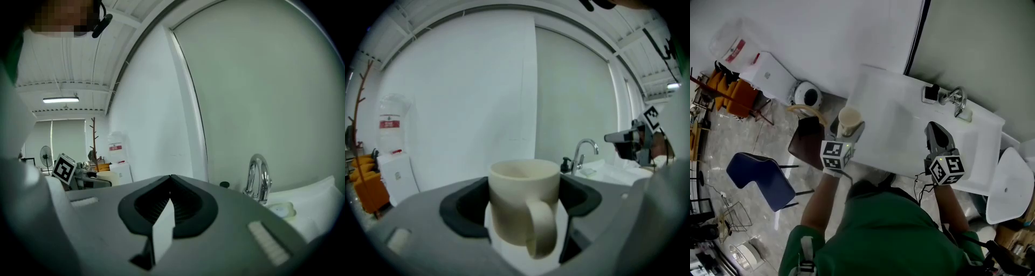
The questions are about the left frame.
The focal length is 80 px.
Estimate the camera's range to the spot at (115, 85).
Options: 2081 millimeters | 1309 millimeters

2081 millimeters

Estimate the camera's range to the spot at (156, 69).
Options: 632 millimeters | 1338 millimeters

632 millimeters

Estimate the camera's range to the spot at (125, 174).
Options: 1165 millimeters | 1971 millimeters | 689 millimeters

1165 millimeters

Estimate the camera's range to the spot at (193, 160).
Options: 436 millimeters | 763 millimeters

436 millimeters

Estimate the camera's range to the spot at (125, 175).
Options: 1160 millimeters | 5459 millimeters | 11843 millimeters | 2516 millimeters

1160 millimeters

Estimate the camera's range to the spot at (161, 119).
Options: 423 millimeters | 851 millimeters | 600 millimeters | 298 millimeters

600 millimeters

